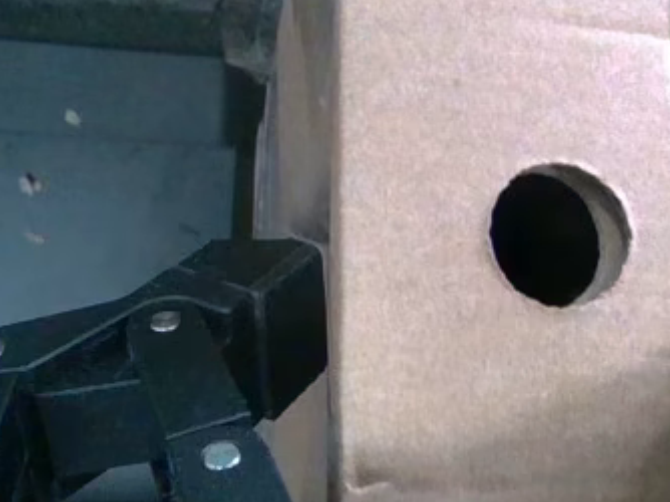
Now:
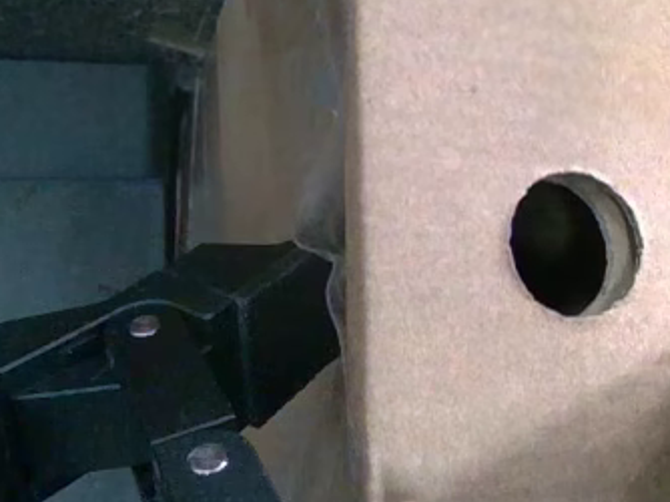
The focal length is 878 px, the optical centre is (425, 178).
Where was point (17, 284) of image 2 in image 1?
[119, 218]
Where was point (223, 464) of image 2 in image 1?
on the gripper
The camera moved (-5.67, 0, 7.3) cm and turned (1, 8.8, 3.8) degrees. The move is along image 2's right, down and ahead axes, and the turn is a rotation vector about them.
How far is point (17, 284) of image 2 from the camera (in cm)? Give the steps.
In image 1: (119, 218)
Lens distortion: small
With the camera's turn undone = (119, 218) rotated by (-1, -8.8, -3.8) degrees = (-38, 263)
Shift in x = -38 − 17 = -55 px
Pixels from centre = -38 − 425 = -463 px
Depth = (focal length × move right − pixels from centre × move ahead) ÷ shift = (878 × (-5.67) − (-463) × 7.3) ÷ (-55) = (-4978.26 − (-3379.9)) ÷ (-55) = -1598.36 ÷ (-55) = 29.1 cm
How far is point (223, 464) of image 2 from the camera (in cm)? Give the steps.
In image 1: it moves with the camera, so can't triangulate
Estimated depth ≈ 8.7 cm
